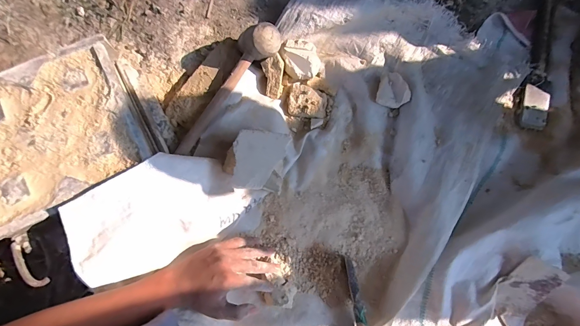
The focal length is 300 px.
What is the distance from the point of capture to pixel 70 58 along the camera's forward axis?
0.443 metres

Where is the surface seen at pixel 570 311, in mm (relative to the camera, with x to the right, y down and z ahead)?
(486, 258, 513)

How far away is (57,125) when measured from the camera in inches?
16.58

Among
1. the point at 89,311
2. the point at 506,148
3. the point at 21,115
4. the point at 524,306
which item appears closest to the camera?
the point at 89,311

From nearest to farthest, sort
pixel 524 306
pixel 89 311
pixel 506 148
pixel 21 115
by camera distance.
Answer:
pixel 89 311, pixel 21 115, pixel 524 306, pixel 506 148

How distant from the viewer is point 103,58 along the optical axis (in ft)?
1.469

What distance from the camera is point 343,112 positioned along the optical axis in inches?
22.85

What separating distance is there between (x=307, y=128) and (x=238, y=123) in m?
0.134

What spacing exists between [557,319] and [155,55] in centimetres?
89.8

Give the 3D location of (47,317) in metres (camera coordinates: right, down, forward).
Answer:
(-0.247, 0.158, 0.301)

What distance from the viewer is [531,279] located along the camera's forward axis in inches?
19.03

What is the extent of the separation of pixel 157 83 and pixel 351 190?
43.0 centimetres

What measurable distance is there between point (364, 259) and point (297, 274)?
0.123m

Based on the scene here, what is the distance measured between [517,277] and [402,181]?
0.236 metres

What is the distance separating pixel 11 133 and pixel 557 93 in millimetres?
951

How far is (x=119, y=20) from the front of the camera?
609mm

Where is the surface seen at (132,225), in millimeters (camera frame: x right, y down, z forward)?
(-219, 87, 412)

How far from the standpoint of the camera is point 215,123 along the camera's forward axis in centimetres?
54.4

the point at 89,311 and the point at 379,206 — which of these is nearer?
the point at 89,311

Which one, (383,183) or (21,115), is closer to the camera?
(21,115)

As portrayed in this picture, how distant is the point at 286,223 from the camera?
53.0 centimetres

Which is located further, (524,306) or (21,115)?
(524,306)

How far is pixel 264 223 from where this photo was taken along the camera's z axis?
0.538 meters
